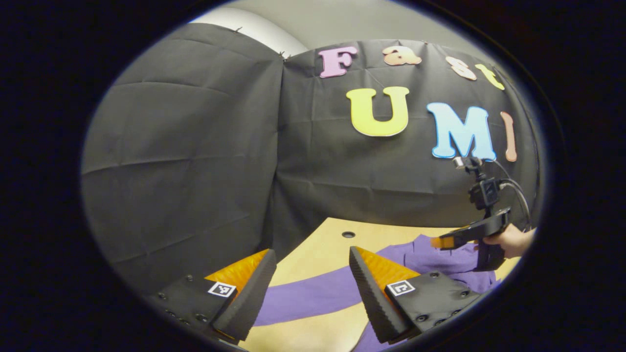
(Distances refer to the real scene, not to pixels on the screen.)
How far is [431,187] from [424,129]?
1.094 ft

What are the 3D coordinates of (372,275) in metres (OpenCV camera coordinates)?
(0.043, 0.079, 0.085)

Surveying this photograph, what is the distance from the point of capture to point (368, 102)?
0.779m

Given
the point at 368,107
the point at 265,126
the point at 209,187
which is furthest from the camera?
the point at 265,126

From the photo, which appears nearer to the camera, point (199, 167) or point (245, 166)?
point (199, 167)

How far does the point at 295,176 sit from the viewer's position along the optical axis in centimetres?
103.6

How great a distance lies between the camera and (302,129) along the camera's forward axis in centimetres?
100.5

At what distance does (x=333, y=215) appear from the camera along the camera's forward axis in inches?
35.28

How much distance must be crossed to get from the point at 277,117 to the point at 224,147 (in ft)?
1.799

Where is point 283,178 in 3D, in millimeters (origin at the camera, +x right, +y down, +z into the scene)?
(-205, 4, 1087)

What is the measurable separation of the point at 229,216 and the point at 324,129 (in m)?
0.821

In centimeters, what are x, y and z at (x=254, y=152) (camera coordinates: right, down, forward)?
(-37.3, -18.4, 93.6)

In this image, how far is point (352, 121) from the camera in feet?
2.720

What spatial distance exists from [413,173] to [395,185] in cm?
11.7

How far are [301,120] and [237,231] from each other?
92.2 centimetres

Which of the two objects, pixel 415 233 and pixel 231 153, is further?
pixel 231 153

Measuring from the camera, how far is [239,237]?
81.6 centimetres

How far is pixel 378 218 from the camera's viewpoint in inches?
29.82

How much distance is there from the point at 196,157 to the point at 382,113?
1005mm

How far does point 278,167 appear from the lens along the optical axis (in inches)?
43.74

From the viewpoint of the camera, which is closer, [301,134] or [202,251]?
[202,251]

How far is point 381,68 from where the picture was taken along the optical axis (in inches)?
28.24

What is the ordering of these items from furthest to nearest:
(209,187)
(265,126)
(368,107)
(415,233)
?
(265,126)
(368,107)
(209,187)
(415,233)
